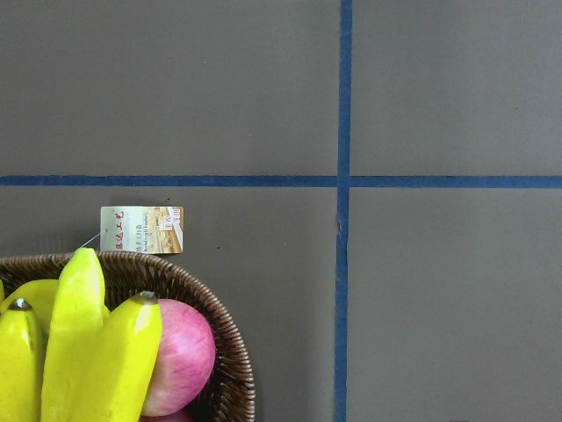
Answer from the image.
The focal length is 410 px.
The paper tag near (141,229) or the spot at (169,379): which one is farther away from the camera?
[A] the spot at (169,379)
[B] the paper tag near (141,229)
[B]
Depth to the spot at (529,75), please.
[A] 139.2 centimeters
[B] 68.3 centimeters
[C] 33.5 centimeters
[C]
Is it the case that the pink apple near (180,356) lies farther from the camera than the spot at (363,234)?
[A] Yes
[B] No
[B]
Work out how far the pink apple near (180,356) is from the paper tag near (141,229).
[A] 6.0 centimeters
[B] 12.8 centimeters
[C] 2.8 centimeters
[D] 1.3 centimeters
[B]
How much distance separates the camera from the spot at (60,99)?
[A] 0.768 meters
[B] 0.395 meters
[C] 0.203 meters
[B]
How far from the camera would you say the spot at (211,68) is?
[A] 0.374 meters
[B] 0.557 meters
[A]
